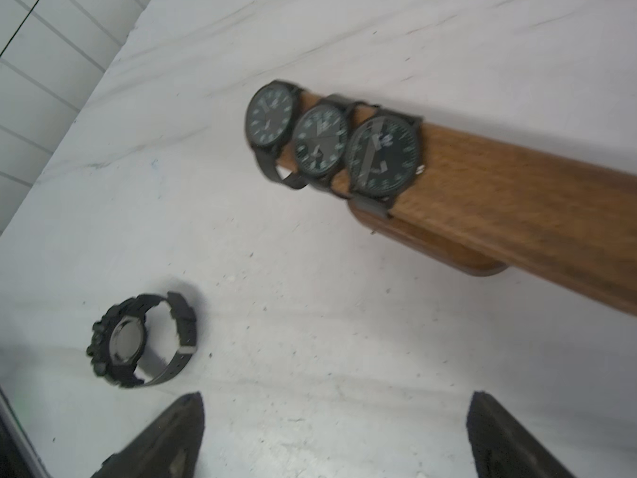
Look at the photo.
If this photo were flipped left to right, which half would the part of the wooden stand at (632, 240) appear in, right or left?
left
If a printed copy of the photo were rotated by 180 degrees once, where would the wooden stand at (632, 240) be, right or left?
left
